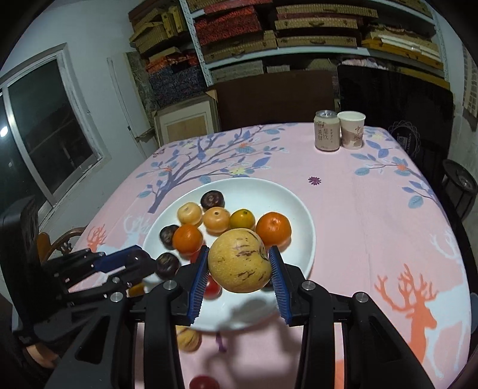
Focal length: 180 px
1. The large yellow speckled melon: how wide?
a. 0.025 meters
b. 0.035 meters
b.
